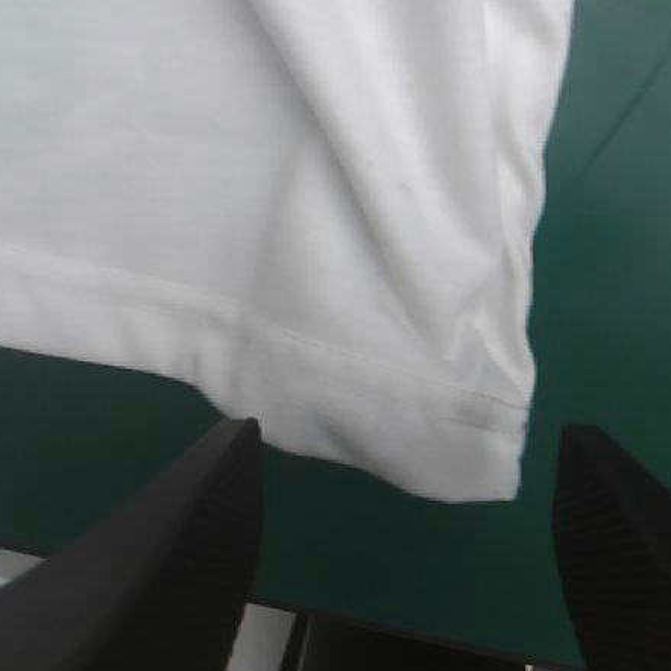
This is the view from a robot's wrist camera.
| side offset from the fingertips to the T-shirt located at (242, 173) (centimeters; use signs: + is right) | -3.3 |
| fingers to the T-shirt forward along the gripper's pointing direction (centimeters) | 4.4 |
